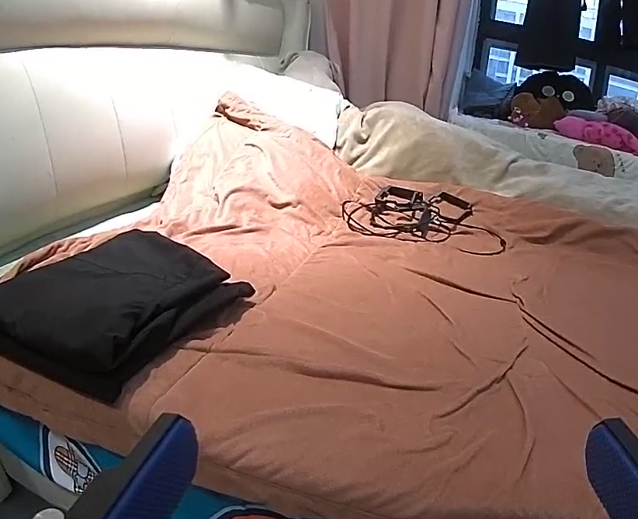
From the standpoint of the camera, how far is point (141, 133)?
1125mm

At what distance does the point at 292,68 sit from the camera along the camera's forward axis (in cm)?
179.7

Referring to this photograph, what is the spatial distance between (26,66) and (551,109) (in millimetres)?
2241

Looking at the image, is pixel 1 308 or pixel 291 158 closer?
pixel 1 308

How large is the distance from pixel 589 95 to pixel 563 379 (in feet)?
7.471

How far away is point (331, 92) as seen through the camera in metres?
1.607

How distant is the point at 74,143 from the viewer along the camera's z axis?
0.920 m

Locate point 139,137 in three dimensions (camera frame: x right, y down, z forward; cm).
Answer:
(-45.8, -30.5, 112.2)

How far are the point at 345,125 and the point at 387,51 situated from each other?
63.1cm

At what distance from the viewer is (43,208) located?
0.873m

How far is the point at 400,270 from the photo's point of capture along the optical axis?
2.905 ft

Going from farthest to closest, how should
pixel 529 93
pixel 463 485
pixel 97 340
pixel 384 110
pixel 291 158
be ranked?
pixel 529 93
pixel 384 110
pixel 291 158
pixel 97 340
pixel 463 485

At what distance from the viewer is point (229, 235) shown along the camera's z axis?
997 mm

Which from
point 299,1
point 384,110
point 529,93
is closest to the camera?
point 384,110

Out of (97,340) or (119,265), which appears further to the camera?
(119,265)

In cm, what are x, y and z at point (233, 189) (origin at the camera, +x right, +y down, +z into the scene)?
(-20.6, -16.7, 112.2)

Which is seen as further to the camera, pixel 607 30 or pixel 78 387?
pixel 607 30

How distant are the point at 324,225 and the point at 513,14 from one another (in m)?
2.333

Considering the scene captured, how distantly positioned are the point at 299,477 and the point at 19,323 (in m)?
0.377

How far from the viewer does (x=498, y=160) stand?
146.0 centimetres

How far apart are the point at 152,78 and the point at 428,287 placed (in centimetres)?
89.9

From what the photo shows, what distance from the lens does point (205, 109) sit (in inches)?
53.16

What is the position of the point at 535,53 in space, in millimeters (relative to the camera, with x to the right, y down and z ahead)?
(1037, -1048, 2049)
